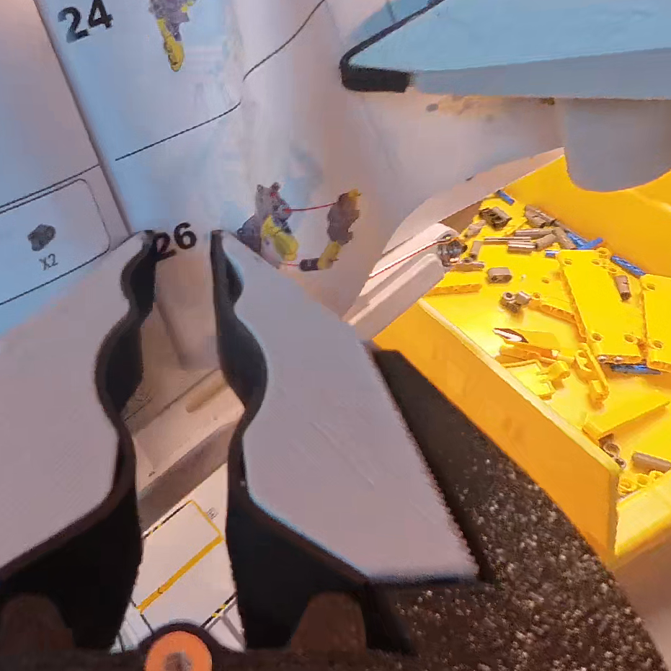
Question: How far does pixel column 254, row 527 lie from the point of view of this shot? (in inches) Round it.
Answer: 3

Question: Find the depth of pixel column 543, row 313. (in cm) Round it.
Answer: 41

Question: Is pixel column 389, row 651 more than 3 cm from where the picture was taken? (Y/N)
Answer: Y

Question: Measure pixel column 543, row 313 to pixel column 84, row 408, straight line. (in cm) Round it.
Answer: 37

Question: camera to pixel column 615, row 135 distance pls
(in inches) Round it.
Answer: 6

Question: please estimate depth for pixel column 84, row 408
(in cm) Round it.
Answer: 8

